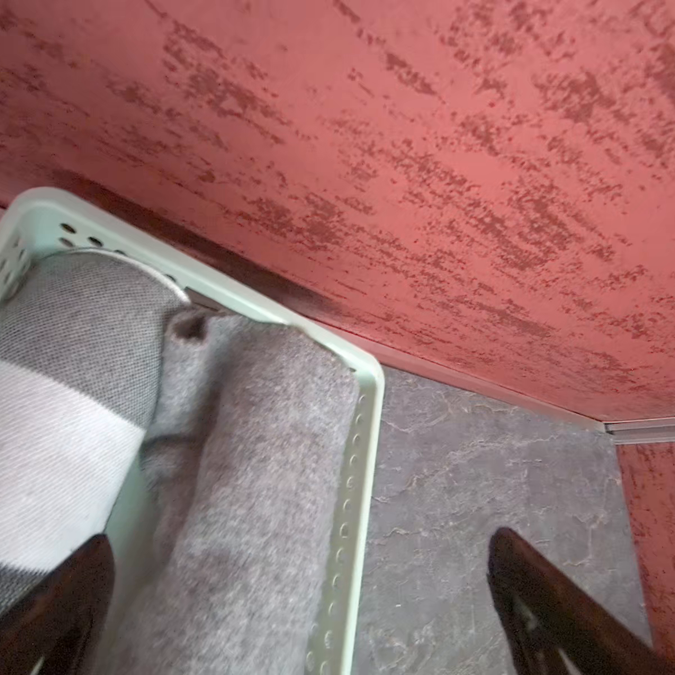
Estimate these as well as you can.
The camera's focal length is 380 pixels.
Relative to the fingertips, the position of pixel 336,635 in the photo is lower.
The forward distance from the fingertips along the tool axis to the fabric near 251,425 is 10.7 cm.
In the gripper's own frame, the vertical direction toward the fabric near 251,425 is down.
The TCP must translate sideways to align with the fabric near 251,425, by 2.8 cm to the left.
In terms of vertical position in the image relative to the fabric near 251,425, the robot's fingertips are further down.
